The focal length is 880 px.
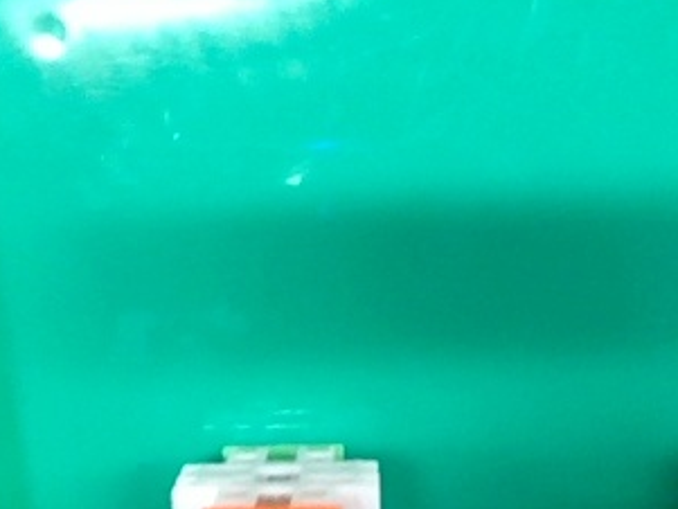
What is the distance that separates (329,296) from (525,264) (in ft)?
0.122

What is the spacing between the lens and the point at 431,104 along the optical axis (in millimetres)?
159

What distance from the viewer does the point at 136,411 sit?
17.0cm

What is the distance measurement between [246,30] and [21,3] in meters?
0.040

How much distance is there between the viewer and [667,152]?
0.526ft

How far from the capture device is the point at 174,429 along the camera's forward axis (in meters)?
0.170

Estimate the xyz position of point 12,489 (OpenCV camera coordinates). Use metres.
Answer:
(-0.065, 0.047, 0.169)

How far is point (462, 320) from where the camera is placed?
16.6cm

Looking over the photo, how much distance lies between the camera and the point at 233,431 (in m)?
0.171

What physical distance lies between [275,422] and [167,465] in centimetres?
2.4

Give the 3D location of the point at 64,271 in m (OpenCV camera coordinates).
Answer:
(-0.052, 0.003, 0.165)

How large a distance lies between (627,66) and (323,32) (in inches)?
2.14

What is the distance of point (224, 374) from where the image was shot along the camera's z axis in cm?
16.8

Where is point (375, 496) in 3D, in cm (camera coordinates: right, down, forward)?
(0.6, 4.4, 15.5)

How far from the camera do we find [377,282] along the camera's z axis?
0.165 meters

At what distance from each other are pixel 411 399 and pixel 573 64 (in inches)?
2.71

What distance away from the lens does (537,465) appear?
0.171 metres
